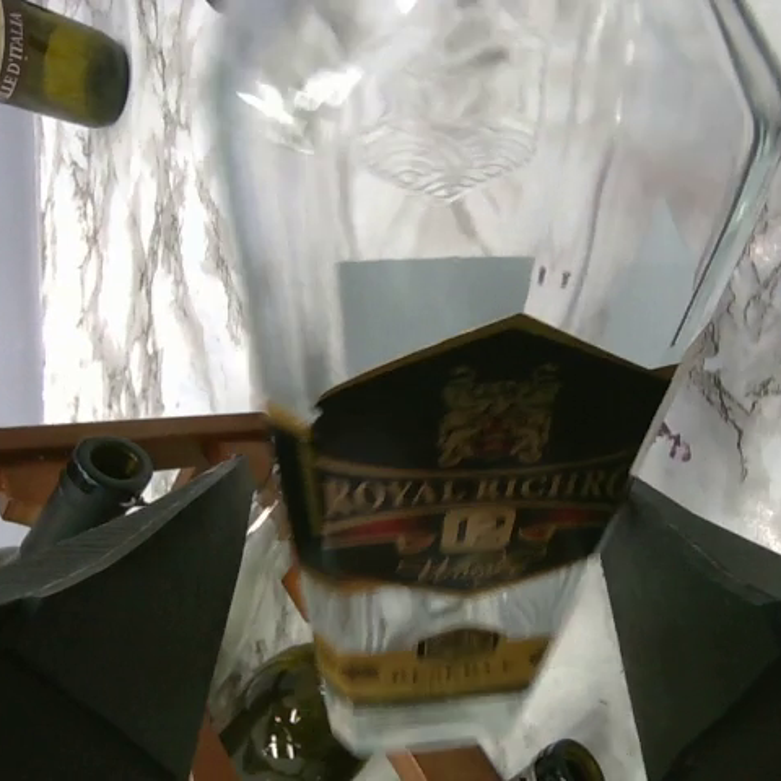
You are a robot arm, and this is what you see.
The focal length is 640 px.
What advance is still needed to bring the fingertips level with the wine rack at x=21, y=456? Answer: 8.5 cm
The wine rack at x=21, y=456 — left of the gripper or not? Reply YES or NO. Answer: YES
